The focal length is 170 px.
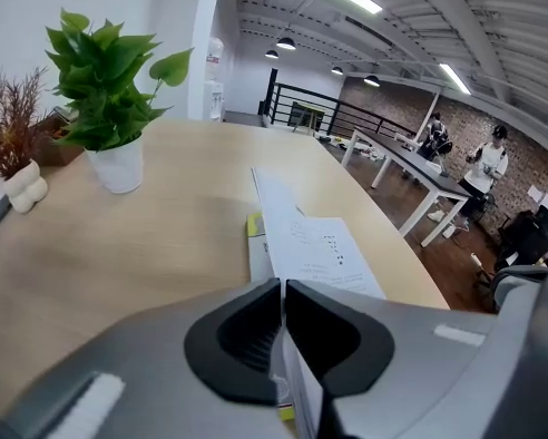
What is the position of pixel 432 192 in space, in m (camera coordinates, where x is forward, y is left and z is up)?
(0.861, -1.077, 0.156)

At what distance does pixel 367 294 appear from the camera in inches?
8.26

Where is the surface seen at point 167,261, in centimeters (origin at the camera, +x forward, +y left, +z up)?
(20.3, 14.1, -5.8)

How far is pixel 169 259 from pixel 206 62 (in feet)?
6.47

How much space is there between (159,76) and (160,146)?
0.23 m

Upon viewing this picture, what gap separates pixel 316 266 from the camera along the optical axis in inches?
9.03

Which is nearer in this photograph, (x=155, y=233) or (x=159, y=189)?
(x=155, y=233)

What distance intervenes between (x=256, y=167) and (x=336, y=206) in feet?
0.72

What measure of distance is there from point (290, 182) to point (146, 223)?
0.31m

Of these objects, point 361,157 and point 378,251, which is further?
point 361,157

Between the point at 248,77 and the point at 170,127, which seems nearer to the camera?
the point at 170,127

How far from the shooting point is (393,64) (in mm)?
3107

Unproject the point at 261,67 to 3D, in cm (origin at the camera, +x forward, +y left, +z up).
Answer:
(423.6, 47.7, 501.6)

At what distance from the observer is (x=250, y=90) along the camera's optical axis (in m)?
4.63

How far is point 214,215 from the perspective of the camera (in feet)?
0.90

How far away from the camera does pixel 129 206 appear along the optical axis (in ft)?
0.80

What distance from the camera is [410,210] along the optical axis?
6.689 feet

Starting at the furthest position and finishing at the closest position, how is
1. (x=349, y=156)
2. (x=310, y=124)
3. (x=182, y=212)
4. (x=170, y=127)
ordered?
1. (x=310, y=124)
2. (x=349, y=156)
3. (x=170, y=127)
4. (x=182, y=212)

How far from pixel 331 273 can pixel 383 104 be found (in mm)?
6764

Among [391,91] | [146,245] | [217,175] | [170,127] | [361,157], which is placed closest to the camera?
[146,245]

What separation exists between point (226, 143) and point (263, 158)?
0.14 m

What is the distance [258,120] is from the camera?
157.25 inches

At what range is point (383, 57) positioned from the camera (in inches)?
113.68
